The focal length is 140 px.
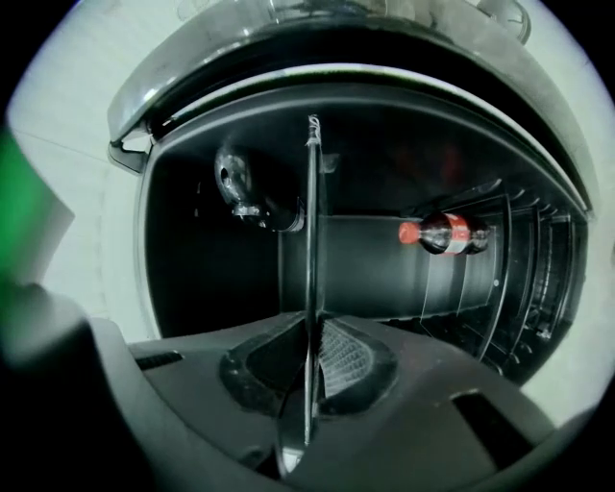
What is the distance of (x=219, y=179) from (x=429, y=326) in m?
0.53

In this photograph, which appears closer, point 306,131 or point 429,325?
point 306,131

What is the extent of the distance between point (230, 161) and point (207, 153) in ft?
0.09

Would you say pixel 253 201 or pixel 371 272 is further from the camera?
pixel 371 272

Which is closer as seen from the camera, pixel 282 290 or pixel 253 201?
pixel 253 201

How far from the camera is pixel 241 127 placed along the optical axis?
76mm

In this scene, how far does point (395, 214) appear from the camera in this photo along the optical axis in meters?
0.33

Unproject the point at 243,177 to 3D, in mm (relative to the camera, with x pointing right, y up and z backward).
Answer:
(-56, 55, -109)

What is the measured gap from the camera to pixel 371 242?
13.50 inches

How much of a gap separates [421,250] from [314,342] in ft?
1.21

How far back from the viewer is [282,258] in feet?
1.20

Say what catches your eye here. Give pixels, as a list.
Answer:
- cola bottle [446, 234]
- thin glass shelf [311, 240]

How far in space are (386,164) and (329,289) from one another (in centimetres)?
30.8

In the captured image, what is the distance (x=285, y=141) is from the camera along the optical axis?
9.6 cm

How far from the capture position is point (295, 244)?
36.3 cm

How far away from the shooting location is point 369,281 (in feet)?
1.13

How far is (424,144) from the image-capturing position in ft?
0.26

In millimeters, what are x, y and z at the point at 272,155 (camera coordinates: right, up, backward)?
(-34, 78, -115)
